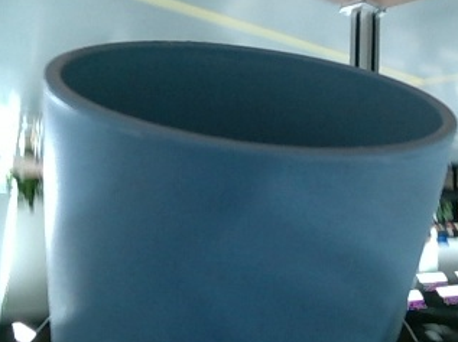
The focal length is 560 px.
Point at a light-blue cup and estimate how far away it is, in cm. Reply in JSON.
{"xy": [236, 233], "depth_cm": 7.8}
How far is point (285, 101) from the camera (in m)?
0.139
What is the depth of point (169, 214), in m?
0.078
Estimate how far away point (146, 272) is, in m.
0.082
